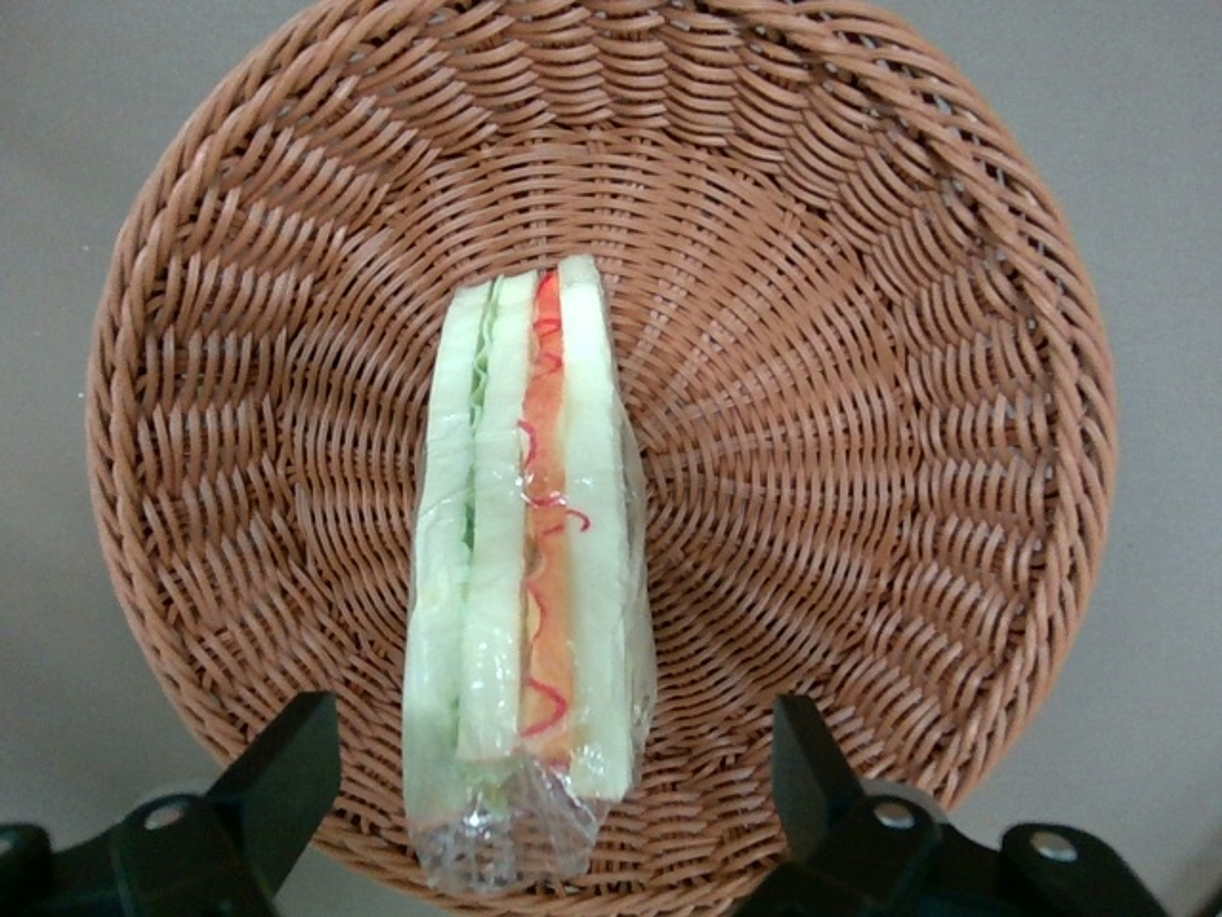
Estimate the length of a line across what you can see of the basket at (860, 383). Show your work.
Physical span ≈ 29.0 cm
Opposite edges: (88, 458), (1114, 458)
Span in the image = 1114 − 88 = 1026 px
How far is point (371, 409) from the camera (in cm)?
25.2
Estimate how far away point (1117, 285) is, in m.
0.24
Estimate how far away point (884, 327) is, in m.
0.24
